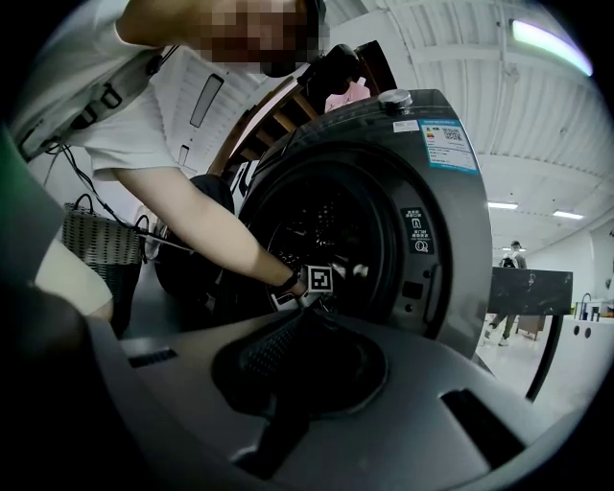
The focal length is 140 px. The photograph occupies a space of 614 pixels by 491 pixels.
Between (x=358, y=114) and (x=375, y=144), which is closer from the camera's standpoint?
(x=375, y=144)

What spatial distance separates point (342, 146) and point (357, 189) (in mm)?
103

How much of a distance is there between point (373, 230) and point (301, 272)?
22.3 centimetres

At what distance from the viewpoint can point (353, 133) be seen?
220mm

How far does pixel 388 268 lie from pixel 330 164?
20.9 cm

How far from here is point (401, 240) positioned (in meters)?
0.16

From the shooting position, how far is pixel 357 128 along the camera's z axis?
0.713 feet

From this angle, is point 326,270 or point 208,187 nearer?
point 326,270

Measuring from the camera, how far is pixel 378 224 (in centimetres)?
17.0

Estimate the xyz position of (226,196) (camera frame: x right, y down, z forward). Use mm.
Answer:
(-274, -151, 439)

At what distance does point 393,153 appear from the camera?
0.545ft

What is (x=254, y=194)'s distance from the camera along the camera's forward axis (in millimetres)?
408

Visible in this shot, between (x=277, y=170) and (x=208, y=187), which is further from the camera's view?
(x=208, y=187)

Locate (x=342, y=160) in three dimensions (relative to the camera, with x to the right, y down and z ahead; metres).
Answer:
(0.061, -0.144, 0.236)

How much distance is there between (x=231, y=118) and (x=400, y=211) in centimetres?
312.9

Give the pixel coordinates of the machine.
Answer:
(433, 240)

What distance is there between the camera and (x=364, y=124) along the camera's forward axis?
0.689ft

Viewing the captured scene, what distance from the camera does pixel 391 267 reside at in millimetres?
157

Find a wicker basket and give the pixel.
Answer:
(97, 244)
